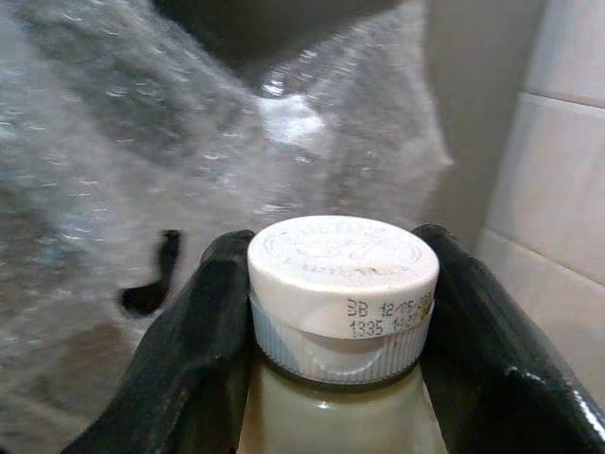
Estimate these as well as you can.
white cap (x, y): (342, 284)
